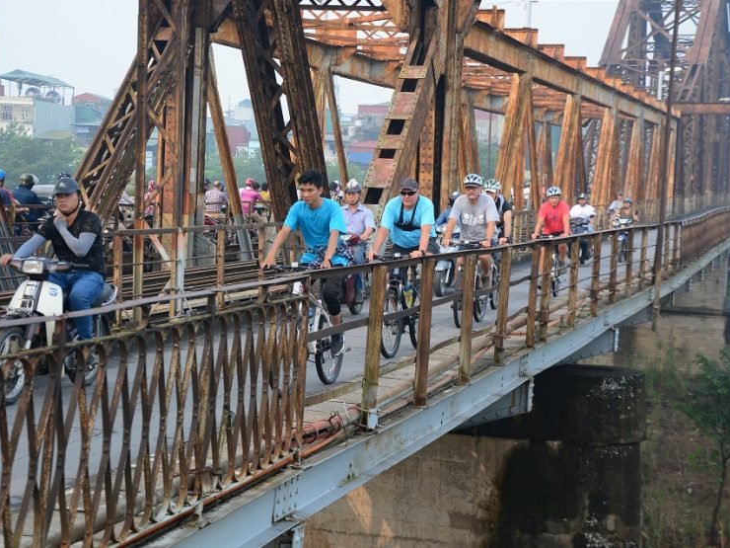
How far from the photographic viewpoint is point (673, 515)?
24726 millimetres

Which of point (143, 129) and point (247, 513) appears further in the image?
point (143, 129)

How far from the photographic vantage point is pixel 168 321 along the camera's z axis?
479 cm

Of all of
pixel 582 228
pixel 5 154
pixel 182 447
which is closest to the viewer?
pixel 182 447

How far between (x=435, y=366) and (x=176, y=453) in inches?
166

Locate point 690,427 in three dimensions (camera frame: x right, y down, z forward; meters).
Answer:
(9.05, 4.26, 31.37)

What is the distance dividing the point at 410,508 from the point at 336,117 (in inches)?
392

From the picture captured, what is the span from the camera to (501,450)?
15.5 metres

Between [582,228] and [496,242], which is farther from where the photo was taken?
[582,228]

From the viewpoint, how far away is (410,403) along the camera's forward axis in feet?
26.3

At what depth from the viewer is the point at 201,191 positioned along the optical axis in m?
14.5

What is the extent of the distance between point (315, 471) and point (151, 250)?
36.1 ft

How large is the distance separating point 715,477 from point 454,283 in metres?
15.5

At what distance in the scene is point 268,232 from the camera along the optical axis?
1777cm

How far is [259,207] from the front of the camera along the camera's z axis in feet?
71.9

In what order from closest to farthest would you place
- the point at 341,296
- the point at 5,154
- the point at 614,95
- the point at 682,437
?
1. the point at 341,296
2. the point at 682,437
3. the point at 614,95
4. the point at 5,154

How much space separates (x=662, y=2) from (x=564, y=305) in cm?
5442

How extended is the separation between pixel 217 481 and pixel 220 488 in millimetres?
50

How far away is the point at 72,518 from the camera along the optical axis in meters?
4.02

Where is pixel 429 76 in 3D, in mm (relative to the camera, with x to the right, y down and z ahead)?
(827, -2527, 14405)

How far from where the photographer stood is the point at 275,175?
41.0 feet

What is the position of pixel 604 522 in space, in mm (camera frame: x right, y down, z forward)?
(3256, 3384, 15331)

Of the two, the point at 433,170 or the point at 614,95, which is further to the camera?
the point at 614,95
